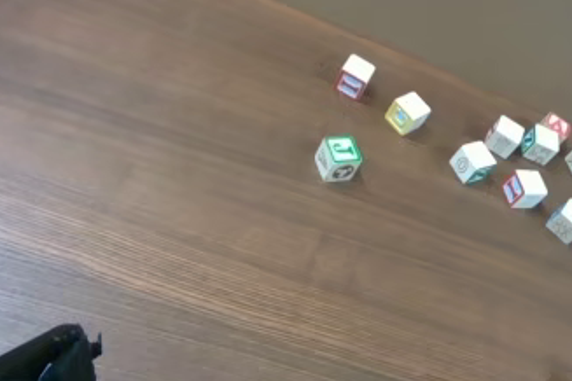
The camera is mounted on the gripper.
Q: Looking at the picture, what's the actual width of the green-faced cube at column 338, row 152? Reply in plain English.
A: For the green-faced cube at column 338, row 152, the width is 1.7 inches.
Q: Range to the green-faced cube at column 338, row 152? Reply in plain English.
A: Relative to the camera, the green-faced cube at column 338, row 152 sits at a depth of 20.1 inches.
